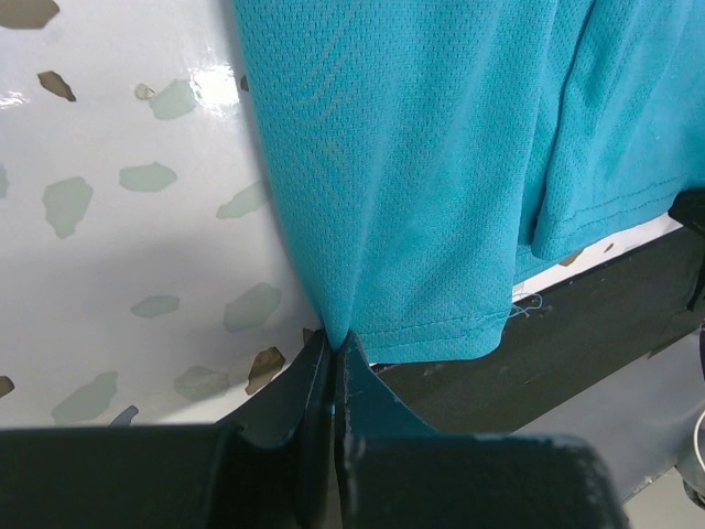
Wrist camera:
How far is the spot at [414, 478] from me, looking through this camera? 3.1 cm
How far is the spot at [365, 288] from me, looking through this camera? 13.7 cm
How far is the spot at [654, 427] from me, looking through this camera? 47.5 cm
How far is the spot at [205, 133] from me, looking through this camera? 9.7 cm
